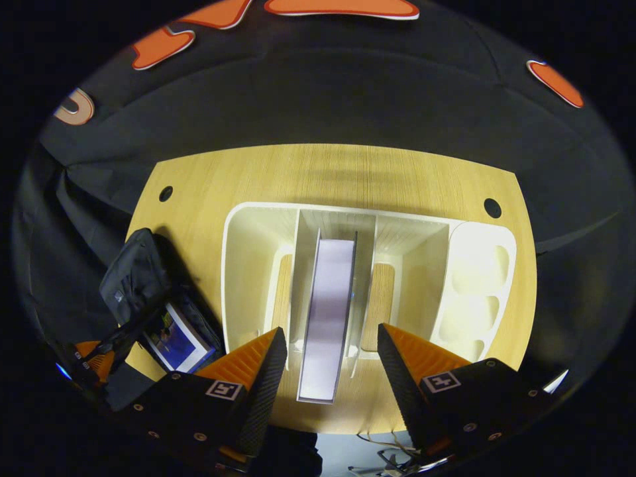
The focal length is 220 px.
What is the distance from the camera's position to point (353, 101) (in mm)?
266

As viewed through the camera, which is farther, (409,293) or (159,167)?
(159,167)

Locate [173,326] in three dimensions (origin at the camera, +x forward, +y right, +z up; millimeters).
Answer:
(311, -285, -194)

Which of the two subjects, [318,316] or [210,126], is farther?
[210,126]

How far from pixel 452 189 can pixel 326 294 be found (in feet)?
1.247

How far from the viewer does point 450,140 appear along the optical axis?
31.3 cm

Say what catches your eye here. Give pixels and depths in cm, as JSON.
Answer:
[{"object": "bookshelf", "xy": [241, 225], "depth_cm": 23.4}]

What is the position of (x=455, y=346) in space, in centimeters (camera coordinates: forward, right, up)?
(16.9, 15.3, -13.5)

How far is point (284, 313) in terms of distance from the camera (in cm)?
34.6

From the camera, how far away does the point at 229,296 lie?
0.236 meters

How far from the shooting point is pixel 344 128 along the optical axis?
14.04 inches

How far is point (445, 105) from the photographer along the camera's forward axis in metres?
0.218

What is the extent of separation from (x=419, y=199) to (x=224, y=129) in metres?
0.428

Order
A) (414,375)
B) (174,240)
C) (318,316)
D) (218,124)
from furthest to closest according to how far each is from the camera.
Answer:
(174,240)
(218,124)
(318,316)
(414,375)

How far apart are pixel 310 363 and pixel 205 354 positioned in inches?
11.41

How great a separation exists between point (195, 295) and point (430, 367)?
429mm

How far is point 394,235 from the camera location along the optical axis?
0.797 feet

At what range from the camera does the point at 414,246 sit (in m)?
0.277
